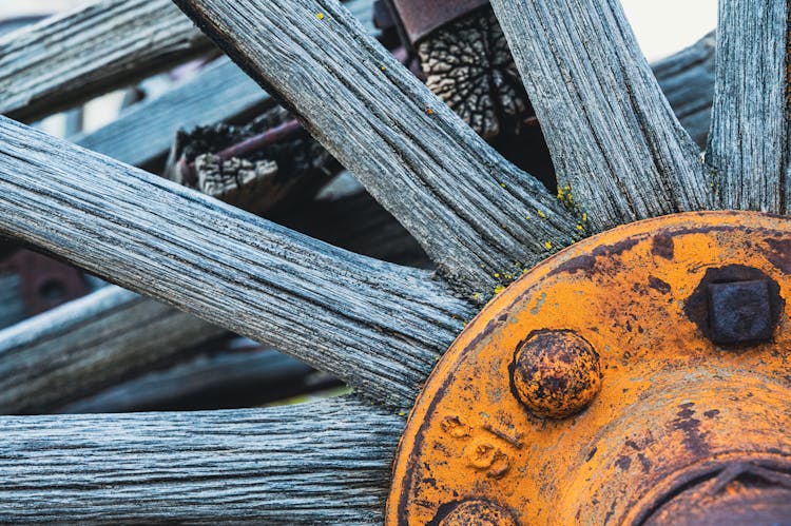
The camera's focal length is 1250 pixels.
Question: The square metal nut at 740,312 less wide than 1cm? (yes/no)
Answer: no

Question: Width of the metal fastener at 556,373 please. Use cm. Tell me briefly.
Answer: Close to 2.9cm.

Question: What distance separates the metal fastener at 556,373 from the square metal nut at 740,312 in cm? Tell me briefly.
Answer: Roughly 6.4cm.

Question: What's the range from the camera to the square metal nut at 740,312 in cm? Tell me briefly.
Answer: Around 41.2cm.

